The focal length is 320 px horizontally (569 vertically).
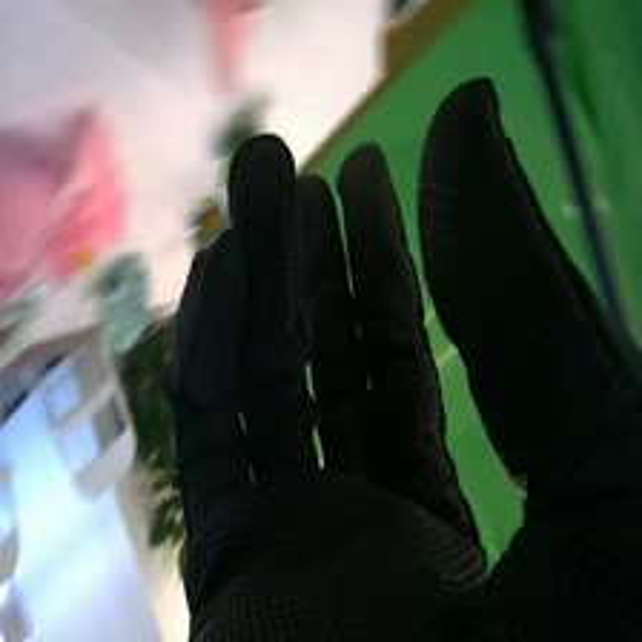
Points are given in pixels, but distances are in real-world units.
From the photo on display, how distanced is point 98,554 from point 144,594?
1.279 ft

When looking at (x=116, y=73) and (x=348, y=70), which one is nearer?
(x=116, y=73)

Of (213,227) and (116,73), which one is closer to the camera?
(116,73)

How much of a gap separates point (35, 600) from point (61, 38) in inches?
133.82

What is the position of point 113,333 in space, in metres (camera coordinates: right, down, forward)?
(-0.167, 0.007, 0.254)

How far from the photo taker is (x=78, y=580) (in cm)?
248.3

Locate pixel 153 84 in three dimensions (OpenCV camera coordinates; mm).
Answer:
(-83, -64, 156)

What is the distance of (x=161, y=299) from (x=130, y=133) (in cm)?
24.5

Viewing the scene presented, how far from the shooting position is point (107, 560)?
2.506 meters

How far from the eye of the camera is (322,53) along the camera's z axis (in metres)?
0.247

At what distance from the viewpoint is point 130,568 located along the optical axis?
99.38 inches

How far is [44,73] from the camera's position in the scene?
118 mm

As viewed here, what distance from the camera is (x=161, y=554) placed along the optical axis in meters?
2.751

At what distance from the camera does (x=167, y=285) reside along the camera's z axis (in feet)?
1.205

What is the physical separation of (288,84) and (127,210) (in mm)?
123

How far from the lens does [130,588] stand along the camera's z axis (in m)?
2.526

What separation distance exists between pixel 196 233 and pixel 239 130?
0.352 feet

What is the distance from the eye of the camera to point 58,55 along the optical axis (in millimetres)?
118

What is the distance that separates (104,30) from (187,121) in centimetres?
6.9

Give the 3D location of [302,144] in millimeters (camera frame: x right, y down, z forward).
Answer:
(-24, -107, 354)
